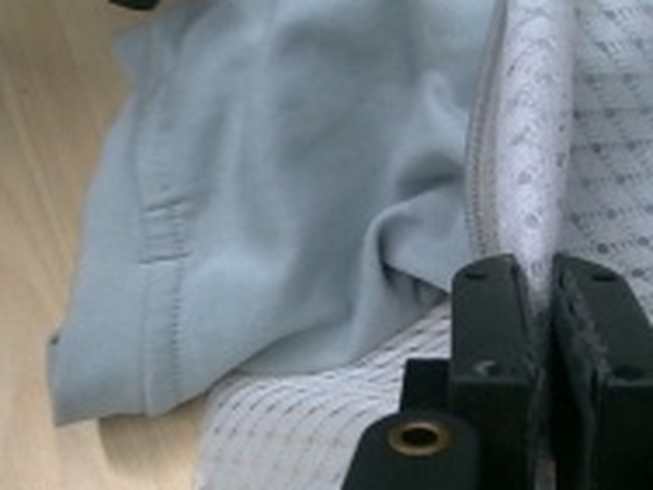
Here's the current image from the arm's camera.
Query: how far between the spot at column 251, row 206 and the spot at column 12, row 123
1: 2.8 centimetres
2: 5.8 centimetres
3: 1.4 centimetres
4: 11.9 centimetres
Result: 4
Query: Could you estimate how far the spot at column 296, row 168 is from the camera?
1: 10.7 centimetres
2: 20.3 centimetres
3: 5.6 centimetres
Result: 2
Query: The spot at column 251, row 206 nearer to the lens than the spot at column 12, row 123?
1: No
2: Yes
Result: 2
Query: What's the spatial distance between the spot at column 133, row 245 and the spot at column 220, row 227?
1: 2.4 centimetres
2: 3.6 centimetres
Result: 1
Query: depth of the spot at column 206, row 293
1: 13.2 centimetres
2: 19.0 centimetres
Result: 2
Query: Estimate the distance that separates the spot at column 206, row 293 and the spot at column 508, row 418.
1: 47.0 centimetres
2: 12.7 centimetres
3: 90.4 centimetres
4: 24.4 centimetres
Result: 2
